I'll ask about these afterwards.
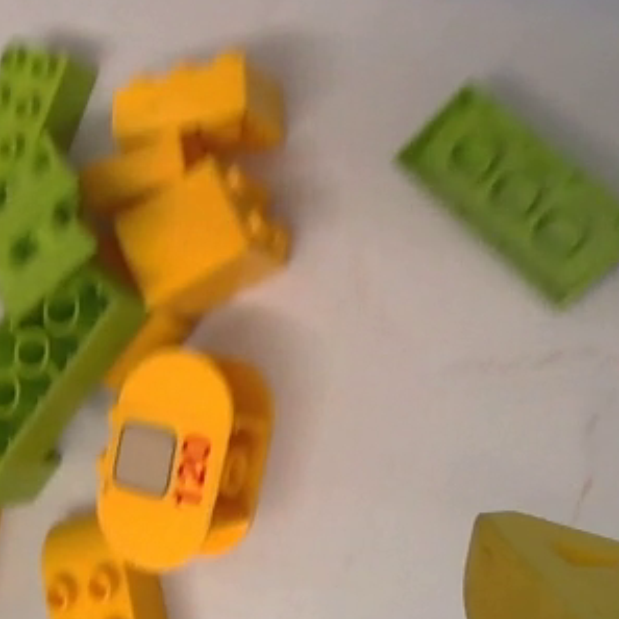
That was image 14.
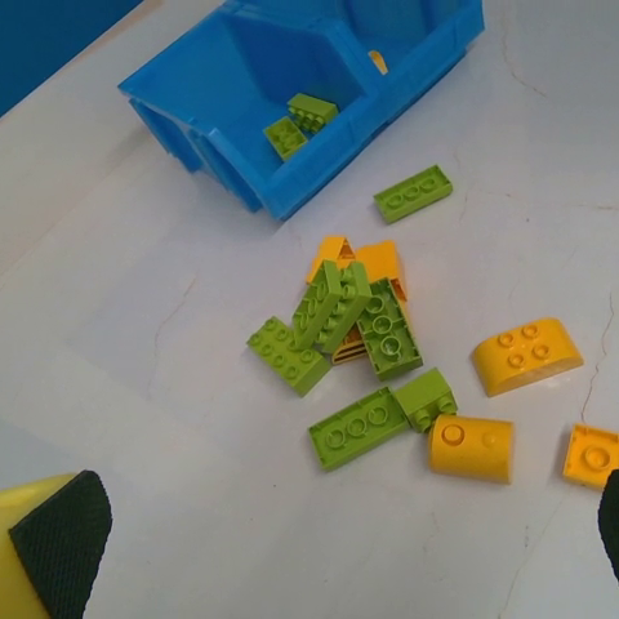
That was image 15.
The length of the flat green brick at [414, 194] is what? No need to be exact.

7 cm

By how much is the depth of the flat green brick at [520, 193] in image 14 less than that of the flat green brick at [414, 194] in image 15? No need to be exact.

21 cm

